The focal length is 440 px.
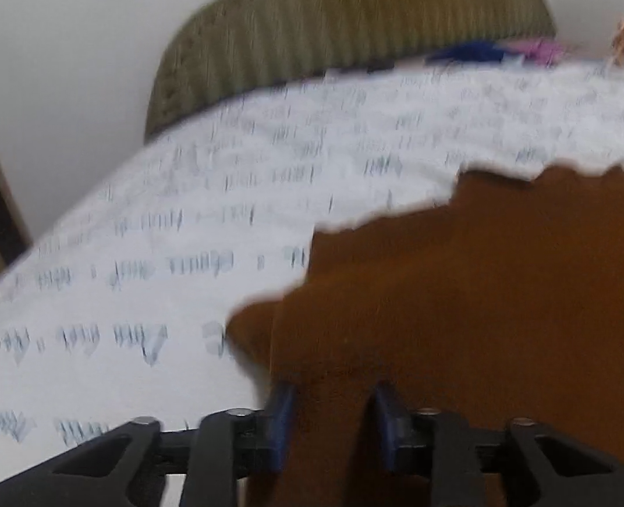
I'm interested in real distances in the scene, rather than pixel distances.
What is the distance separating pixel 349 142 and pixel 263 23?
89.0cm

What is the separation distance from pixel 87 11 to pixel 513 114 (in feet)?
3.432

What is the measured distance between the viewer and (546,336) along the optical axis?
6.55 inches

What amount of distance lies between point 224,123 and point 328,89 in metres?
0.189

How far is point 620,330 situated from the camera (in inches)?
6.23

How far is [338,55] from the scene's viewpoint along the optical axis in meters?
1.302

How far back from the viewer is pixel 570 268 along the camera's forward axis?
0.201 metres

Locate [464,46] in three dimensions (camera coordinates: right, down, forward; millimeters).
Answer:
(444, -630, 1143)

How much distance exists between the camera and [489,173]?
12.73 inches

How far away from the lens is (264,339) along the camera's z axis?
204 millimetres

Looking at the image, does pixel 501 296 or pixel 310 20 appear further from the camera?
pixel 310 20

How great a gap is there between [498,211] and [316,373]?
7.46 inches

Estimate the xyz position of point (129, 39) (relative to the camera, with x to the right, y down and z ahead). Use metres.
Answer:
(-0.492, -0.580, 0.996)

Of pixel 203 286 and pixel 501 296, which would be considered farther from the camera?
pixel 203 286

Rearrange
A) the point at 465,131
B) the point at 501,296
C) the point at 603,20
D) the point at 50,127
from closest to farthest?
the point at 501,296 → the point at 465,131 → the point at 50,127 → the point at 603,20

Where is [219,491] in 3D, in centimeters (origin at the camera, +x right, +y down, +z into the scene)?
(-1.6, 4.0, 6.5)

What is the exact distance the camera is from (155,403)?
200 millimetres

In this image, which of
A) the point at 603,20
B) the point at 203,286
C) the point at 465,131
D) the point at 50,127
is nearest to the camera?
the point at 203,286

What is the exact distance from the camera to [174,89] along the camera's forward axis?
1072 mm

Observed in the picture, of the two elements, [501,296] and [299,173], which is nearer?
[501,296]

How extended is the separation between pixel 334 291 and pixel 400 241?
8.3 cm

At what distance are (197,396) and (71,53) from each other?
109.7 cm

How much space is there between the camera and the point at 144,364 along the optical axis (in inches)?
8.78
